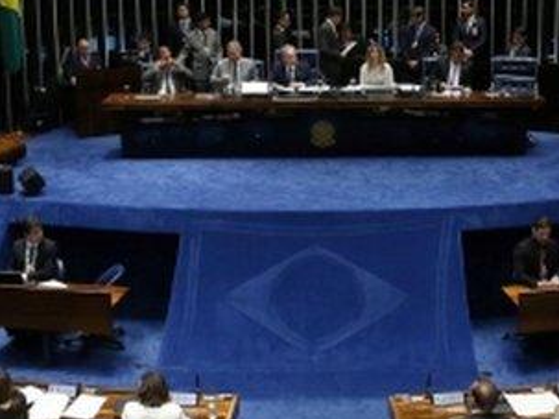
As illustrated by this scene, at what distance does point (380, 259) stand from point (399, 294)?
15.7 inches

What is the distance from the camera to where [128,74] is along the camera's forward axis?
650 inches

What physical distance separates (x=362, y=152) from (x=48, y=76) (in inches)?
198

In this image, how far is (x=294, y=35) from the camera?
1891cm

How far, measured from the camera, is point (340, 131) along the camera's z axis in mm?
15263

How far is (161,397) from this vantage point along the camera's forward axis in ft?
28.0

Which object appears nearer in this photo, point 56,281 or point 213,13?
point 56,281

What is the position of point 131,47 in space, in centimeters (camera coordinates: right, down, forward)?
(-213, -235, 1851)

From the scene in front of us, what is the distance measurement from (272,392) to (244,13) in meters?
9.01

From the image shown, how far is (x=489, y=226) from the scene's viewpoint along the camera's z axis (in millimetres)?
12200

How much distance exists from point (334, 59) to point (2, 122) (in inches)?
182

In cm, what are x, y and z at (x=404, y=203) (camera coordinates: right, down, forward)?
(127, -6, 1283)

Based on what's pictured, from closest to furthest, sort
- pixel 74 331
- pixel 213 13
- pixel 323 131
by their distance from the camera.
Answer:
pixel 74 331 < pixel 323 131 < pixel 213 13

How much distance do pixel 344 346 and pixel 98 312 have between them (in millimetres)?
2204

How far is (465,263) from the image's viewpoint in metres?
12.6

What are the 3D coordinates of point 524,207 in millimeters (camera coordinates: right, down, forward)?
(2388, -17, 12312)

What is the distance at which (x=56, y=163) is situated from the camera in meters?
15.4

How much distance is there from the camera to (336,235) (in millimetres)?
11972

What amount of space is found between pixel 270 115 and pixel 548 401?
696cm

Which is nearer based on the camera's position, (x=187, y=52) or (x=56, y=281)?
(x=56, y=281)

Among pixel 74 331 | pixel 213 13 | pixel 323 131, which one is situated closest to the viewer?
pixel 74 331

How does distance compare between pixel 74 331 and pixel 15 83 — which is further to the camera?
pixel 15 83

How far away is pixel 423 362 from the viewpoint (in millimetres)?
11313
